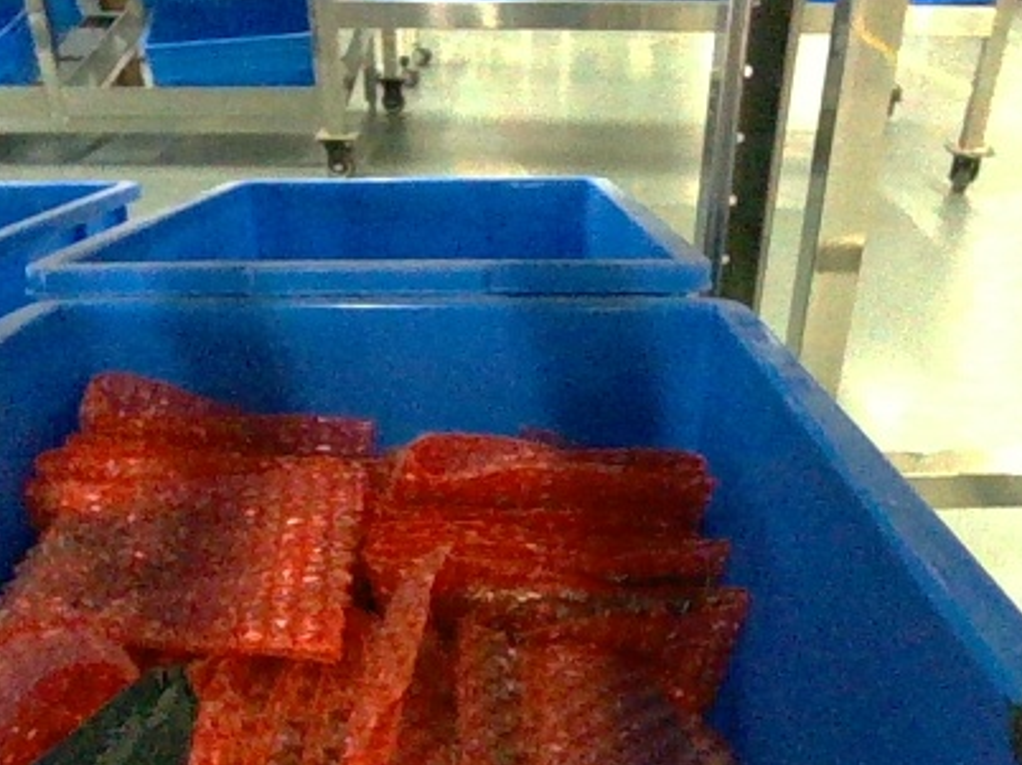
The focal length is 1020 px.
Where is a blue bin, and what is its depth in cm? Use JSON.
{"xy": [359, 240], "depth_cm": 94.7}
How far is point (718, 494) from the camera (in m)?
0.453
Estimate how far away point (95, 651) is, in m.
0.320
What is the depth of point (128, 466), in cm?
45.3
